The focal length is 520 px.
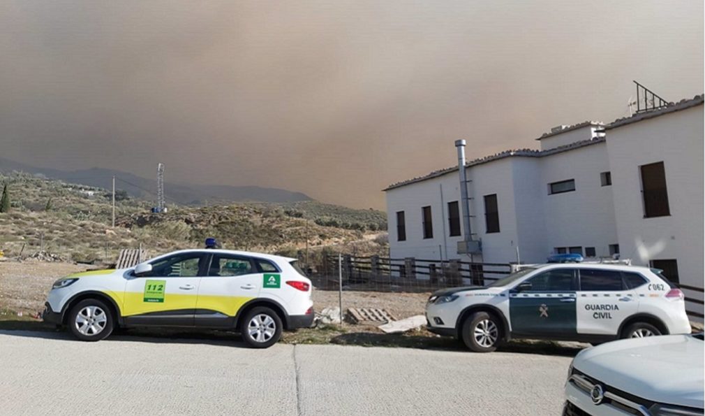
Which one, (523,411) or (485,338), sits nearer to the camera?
(523,411)

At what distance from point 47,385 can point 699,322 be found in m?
16.9

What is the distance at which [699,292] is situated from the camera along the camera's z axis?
1602 cm

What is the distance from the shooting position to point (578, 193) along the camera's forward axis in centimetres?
2130

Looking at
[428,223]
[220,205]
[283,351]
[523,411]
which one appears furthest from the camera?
[220,205]

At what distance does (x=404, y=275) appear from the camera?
89.3 feet

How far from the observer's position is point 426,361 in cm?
873

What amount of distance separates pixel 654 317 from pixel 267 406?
7.67 metres

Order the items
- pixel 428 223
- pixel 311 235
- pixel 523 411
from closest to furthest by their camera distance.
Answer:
pixel 523 411 → pixel 428 223 → pixel 311 235

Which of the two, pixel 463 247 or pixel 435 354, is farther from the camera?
pixel 463 247

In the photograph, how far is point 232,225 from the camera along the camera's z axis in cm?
5328

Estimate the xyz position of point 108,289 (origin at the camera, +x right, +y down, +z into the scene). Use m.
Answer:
(-4.26, 1.41, 9.01)

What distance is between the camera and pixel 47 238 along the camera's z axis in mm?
30703

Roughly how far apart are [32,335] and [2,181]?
6605 cm

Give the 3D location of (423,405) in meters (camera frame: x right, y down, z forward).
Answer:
(0.83, 2.30, 6.02)

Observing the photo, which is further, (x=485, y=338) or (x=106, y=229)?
(x=106, y=229)

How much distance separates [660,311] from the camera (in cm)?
965

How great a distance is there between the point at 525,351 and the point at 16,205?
5163 cm

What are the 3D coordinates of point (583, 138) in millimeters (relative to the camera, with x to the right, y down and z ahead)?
(10832, -3245, 24219)

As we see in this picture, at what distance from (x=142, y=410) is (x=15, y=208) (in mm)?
45765

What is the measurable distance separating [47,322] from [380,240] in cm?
4557

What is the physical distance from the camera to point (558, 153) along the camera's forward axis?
22281 mm

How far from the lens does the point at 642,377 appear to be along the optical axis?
346 centimetres
